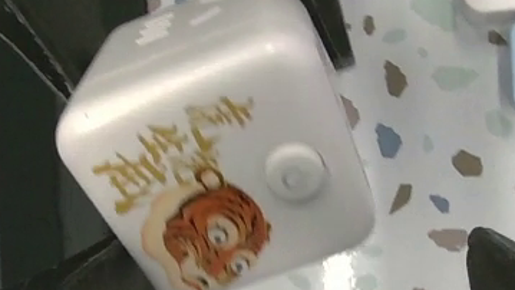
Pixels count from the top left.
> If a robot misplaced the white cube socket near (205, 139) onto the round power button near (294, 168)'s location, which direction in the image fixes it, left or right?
Left
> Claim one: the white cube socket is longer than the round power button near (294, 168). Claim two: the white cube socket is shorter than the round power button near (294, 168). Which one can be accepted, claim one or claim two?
Claim one
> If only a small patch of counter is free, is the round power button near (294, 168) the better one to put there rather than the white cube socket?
Yes
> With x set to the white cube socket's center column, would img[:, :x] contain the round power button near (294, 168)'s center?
No
